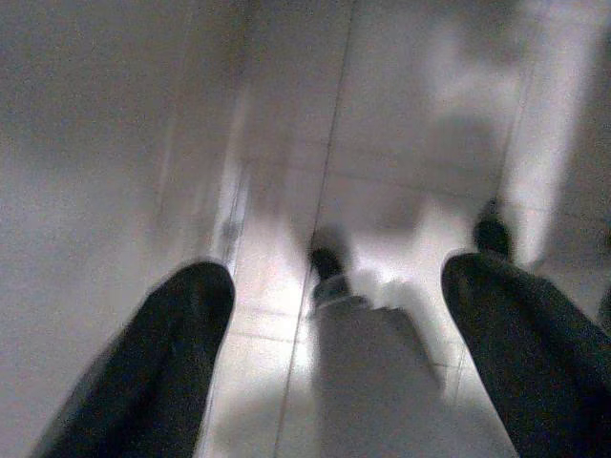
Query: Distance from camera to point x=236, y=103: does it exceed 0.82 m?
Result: no
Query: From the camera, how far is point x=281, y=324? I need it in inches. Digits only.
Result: 26.3
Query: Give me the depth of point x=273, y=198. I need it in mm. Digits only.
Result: 636
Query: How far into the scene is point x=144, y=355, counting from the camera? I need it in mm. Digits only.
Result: 64
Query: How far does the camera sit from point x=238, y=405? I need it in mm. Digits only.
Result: 680
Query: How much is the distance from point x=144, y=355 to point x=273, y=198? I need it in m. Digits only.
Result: 0.577
